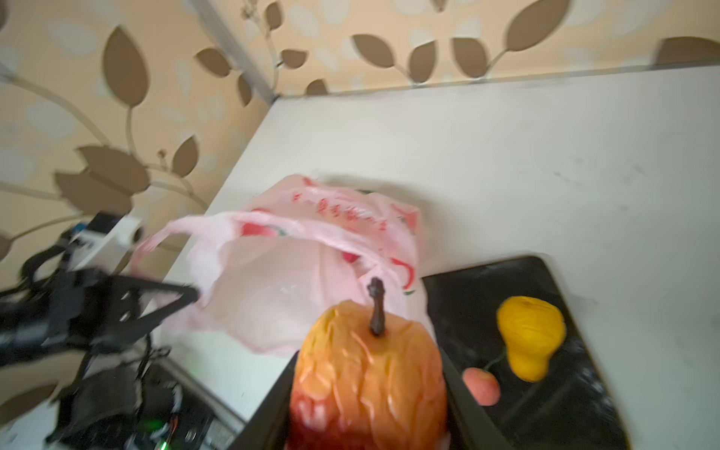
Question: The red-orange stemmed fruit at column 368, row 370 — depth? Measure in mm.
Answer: The estimated depth of the red-orange stemmed fruit at column 368, row 370 from the camera is 65 millimetres.

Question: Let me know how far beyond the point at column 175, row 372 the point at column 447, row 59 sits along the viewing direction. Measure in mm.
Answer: Seen from the camera, the point at column 447, row 59 lies further off than the point at column 175, row 372 by about 92 millimetres.

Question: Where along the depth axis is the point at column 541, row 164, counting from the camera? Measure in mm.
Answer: The camera's distance to the point at column 541, row 164 comes out to 416 millimetres.

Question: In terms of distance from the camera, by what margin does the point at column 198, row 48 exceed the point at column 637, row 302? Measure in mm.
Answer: From the viewpoint, the point at column 198, row 48 is farther than the point at column 637, row 302 by approximately 384 millimetres.

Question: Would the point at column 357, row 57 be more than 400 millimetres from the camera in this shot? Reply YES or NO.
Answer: YES

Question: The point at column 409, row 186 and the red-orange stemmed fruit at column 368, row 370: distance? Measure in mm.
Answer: Going straight from the point at column 409, row 186 to the red-orange stemmed fruit at column 368, row 370 covers 441 millimetres.

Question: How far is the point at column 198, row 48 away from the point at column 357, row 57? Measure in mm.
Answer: The straight-line distance between the point at column 198, row 48 and the point at column 357, row 57 is 435 millimetres.

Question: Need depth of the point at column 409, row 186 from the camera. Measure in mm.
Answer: From where the picture was taken, the point at column 409, row 186 is about 488 millimetres away.

